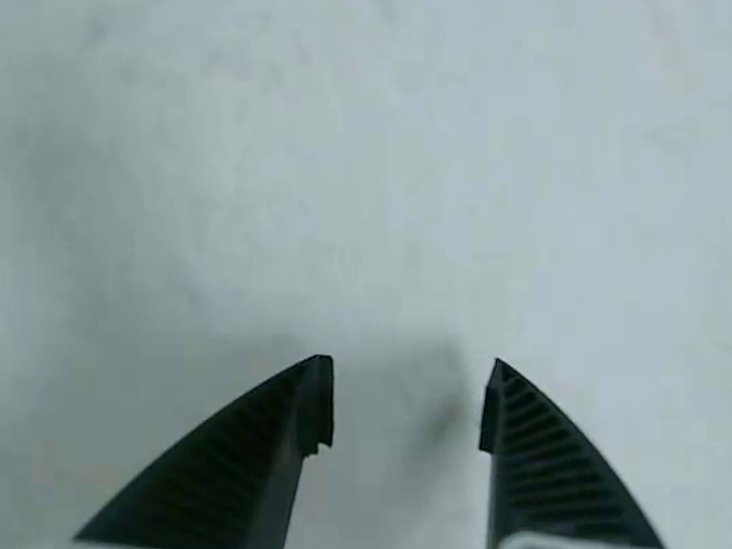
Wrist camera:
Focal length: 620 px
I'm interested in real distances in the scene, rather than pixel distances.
[request] The spot at (189,12) from the spot at (428,27), distance?
[reply] It comes to 2.2 inches.
[request] Farther one, the spot at (226,523) or the spot at (428,27)?
[reply] The spot at (428,27), I'd say.
[request] Estimate depth: the spot at (150,320).
[reply] About 5.6 inches.
[request] what is distance of the spot at (114,348) to the camera
[reply] Its depth is about 5.6 inches.
[request] Straight-line distance, the spot at (226,523) to the spot at (114,348)?
[reply] Roughly 2.8 inches in a straight line.
[request] What depth does the camera see the spot at (189,12) at?
[reply] Depth: 5.8 inches.
[request] How far into the scene is the spot at (576,415), counting from the camera?
[reply] The camera is 5.4 inches from the spot at (576,415).
[request] Estimate the distance between the camera and the spot at (371,355).
[reply] It's roughly 5.5 inches from the lens.
